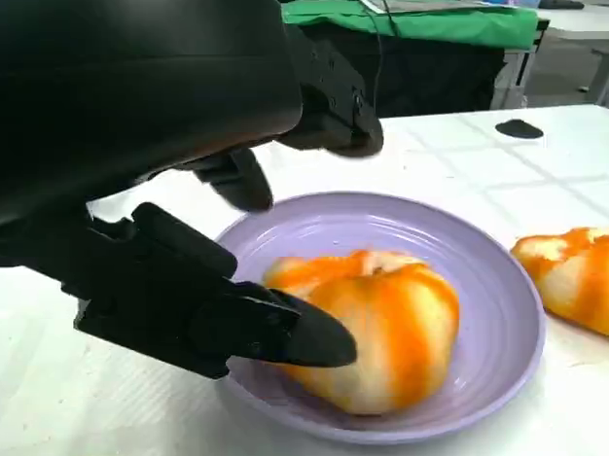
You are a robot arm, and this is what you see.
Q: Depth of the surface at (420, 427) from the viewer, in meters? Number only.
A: 0.161
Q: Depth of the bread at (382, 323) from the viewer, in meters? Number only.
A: 0.155
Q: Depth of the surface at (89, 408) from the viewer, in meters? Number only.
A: 0.189
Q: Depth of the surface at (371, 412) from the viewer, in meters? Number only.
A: 0.161
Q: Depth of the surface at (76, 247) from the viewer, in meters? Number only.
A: 0.078
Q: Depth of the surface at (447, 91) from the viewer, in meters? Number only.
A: 0.781
